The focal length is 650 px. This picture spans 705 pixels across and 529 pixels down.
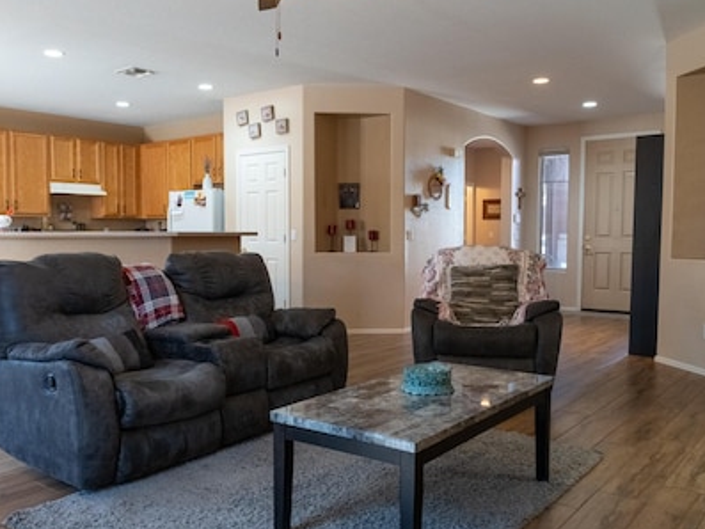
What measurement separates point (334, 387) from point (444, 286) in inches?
56.0

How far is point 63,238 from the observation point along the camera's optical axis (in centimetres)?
530

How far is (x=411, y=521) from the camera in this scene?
1978 mm

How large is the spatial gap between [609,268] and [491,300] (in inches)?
203

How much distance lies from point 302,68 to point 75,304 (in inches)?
149

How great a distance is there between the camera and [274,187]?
23.8 ft

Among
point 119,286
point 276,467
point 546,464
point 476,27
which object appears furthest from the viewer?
point 476,27

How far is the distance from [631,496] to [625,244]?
7011 millimetres

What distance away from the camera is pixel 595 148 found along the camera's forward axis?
9.40 m

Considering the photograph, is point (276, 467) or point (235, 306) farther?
point (235, 306)

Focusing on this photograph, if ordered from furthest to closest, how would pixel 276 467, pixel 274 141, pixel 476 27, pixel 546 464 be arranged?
pixel 274 141 > pixel 476 27 > pixel 546 464 > pixel 276 467

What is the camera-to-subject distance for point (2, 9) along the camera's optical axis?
4.42 metres

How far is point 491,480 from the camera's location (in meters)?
2.89

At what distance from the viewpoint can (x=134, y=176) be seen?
929cm

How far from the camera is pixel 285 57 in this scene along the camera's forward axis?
5825 millimetres

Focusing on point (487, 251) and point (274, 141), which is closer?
point (487, 251)

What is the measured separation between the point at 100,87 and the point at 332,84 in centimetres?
254

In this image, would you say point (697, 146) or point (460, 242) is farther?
point (460, 242)

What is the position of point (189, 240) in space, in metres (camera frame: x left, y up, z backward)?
(1.51, 0.22, -5.92)

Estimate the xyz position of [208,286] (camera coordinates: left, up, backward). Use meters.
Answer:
(0.89, -0.14, -3.95)

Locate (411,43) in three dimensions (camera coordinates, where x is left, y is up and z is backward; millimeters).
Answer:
(-473, 1816, -5425)

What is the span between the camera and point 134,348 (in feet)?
10.5

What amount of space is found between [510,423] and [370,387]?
1430mm
